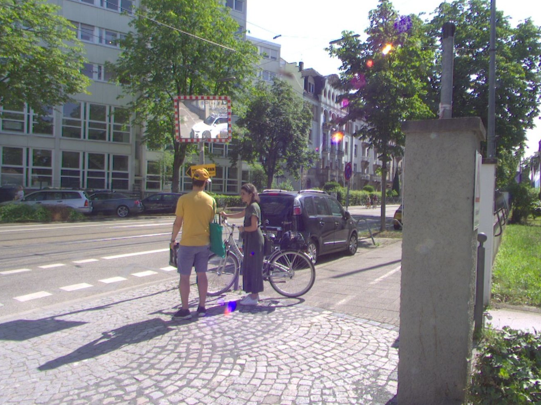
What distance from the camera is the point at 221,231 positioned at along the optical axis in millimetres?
5042

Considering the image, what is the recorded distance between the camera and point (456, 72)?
2.87 meters

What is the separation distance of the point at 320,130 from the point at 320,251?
54.1 metres

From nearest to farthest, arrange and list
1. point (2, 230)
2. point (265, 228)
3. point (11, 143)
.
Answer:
point (265, 228) → point (2, 230) → point (11, 143)

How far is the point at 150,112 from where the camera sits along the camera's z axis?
32107mm

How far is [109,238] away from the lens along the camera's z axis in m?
12.8

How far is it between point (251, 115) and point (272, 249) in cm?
3296

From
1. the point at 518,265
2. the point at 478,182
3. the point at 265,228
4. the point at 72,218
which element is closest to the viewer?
the point at 478,182

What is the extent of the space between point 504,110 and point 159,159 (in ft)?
94.4

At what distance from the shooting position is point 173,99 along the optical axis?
6.25m

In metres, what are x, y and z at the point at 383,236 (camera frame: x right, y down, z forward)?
(4.33, 1.26, 15.42)

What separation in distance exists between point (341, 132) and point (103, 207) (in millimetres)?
52142

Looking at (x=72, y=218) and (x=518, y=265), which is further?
(x=72, y=218)

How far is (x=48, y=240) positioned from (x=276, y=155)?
104ft

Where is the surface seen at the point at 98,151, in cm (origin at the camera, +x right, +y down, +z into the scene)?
(-1352, -388, 3234)

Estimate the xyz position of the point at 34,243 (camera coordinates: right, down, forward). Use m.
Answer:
(-6.33, 1.05, 11.07)

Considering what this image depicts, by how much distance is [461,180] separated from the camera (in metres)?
2.62

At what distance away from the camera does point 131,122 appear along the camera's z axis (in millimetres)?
33542

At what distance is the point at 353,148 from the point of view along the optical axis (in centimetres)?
7510

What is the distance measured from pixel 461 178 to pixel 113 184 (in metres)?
29.8

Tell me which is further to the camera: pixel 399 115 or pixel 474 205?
pixel 399 115

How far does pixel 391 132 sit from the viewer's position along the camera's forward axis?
1651 centimetres
